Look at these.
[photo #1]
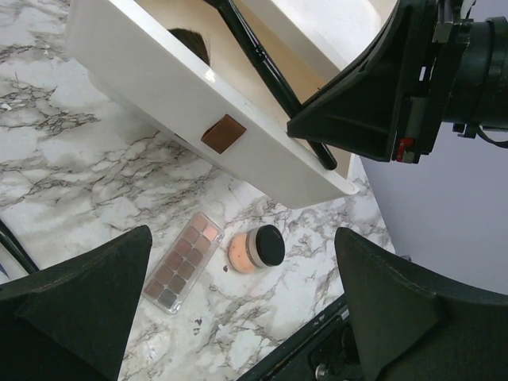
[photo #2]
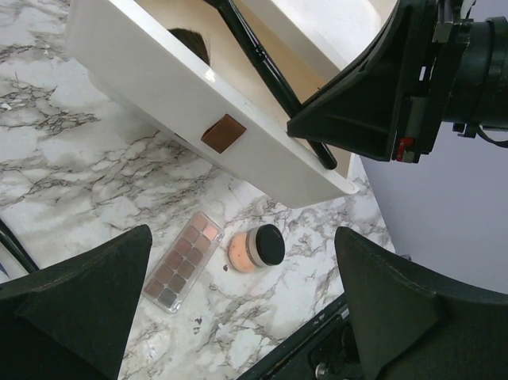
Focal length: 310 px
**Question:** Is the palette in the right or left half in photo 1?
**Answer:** left

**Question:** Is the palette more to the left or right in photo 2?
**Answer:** left

